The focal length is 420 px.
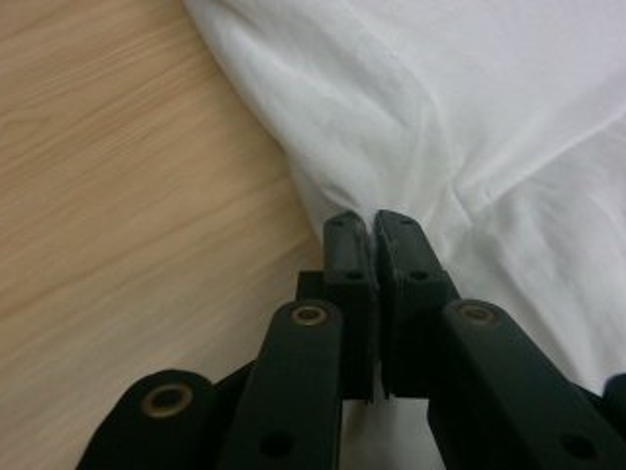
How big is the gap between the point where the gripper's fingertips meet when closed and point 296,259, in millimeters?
21

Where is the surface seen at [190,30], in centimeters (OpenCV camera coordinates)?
(-4.7, -7.9, 16.5)

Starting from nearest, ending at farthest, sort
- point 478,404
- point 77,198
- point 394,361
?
point 478,404
point 394,361
point 77,198

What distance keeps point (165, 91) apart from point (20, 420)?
108 millimetres

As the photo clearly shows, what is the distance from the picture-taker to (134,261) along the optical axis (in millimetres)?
122

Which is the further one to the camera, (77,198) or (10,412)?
(77,198)

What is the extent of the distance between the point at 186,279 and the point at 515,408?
0.091m

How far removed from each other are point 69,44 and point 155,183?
7.8cm

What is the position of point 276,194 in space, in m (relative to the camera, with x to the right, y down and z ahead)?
(-0.011, -0.012, 0.129)

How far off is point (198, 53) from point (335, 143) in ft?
0.249

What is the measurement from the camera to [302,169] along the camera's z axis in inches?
4.62

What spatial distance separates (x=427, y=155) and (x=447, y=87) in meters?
0.031

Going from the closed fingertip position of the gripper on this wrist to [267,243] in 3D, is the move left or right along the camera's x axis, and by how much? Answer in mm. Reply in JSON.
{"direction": "left", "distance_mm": 28}

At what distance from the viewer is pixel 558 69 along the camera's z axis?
138 mm

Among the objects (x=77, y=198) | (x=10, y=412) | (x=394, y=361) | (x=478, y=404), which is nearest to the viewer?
(x=478, y=404)

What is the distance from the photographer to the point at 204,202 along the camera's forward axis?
0.426ft

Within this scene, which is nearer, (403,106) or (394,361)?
(394,361)

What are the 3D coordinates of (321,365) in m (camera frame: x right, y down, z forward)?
(0.001, 0.019, 0.061)

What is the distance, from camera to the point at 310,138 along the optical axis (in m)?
0.119

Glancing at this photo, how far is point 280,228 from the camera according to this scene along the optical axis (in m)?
0.126

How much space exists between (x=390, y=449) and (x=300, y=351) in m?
0.036

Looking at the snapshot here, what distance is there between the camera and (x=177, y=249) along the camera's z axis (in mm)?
123

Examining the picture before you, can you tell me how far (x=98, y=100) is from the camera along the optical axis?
0.149m

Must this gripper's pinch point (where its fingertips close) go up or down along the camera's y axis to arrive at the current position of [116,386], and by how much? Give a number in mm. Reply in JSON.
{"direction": "down", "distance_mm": 32}

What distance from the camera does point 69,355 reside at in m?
0.111

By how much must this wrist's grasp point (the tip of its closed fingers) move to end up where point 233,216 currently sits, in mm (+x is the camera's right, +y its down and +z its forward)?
(-38, -12, 15)
